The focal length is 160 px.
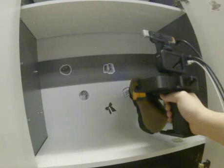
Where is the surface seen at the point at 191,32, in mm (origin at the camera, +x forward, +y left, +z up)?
(431, -259, 199)

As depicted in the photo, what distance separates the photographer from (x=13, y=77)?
235 mm

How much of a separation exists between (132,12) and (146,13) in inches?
1.87

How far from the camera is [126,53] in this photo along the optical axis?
1.954ft

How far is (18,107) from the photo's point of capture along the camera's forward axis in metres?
0.237

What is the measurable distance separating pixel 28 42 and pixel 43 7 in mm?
142

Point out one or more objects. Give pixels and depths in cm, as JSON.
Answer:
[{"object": "shoe cabinet", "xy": [102, 15], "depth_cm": 45.8}]

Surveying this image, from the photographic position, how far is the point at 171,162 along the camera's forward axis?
509 millimetres

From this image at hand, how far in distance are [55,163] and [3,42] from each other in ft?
0.972

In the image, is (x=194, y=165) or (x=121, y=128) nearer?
(x=194, y=165)

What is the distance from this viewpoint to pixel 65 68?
0.537m

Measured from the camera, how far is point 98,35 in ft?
1.898

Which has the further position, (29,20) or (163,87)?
(29,20)

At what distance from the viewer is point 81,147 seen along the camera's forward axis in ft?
1.267

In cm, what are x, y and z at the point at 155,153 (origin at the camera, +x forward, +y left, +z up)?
(31.9, -10.9, -17.4)

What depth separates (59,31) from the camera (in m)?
0.513

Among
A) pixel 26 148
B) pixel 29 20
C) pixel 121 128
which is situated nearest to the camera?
pixel 26 148

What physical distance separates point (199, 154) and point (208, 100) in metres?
0.186
